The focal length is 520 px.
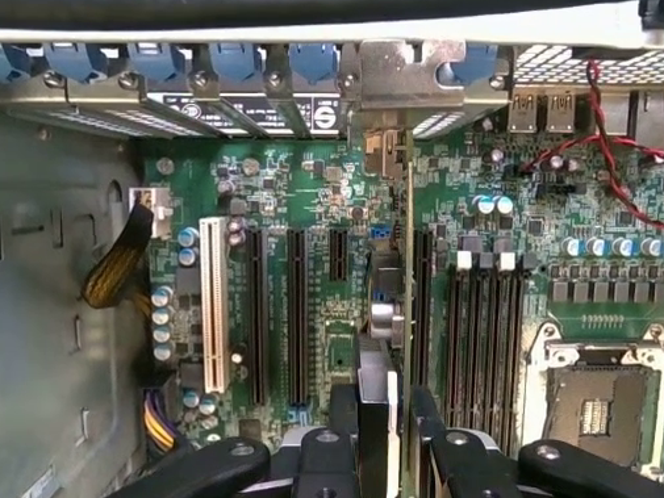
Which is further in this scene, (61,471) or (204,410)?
(204,410)

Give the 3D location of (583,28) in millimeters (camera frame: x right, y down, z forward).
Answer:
(49, -43, 101)

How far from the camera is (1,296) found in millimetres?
159

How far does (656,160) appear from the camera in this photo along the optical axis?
9.56 inches

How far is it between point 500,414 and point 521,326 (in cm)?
4.9

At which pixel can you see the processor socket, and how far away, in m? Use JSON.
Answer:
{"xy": [598, 406], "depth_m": 0.265}

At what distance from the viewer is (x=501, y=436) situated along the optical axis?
0.875 feet

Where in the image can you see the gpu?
(384, 337)

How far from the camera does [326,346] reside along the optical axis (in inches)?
10.42

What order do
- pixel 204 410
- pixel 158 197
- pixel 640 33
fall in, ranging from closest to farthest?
pixel 640 33, pixel 158 197, pixel 204 410

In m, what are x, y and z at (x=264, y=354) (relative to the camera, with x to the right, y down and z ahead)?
(-0.034, 0.053, 0.259)

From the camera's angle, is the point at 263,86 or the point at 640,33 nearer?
the point at 640,33

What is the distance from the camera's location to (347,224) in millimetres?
258

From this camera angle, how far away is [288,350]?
10.22 inches

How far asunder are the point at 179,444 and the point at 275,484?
13.7 cm

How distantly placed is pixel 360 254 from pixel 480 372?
8.7 centimetres

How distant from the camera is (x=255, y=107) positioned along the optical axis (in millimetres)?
163

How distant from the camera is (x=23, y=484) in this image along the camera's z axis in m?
0.169

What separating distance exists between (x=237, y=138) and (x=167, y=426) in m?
0.138
